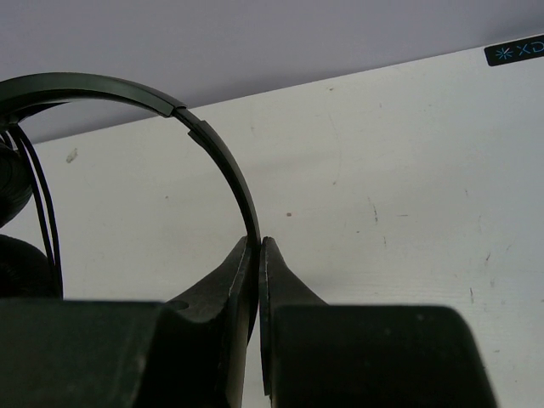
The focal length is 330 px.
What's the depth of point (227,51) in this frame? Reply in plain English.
From the viewpoint of this photo, point (227,51) is 47.6cm away.

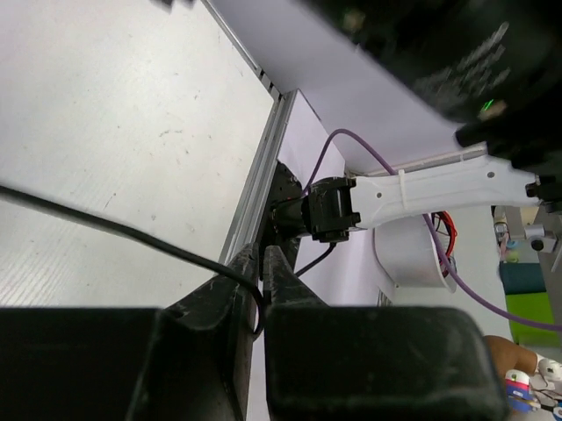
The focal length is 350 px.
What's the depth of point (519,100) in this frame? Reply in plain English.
From the viewpoint of this photo, point (519,100) is 11.4cm away.

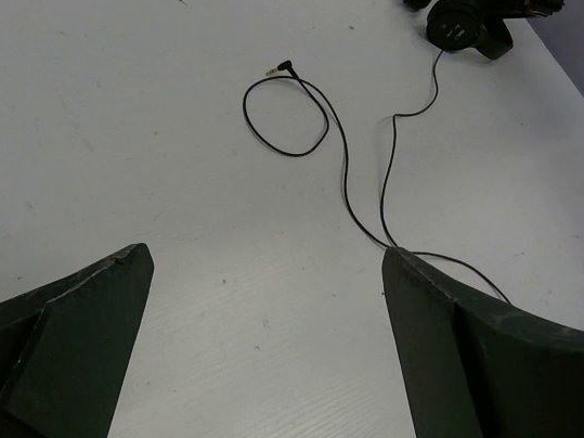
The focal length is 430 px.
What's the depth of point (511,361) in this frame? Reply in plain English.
From the viewpoint of this photo, point (511,361) is 6.7cm away.

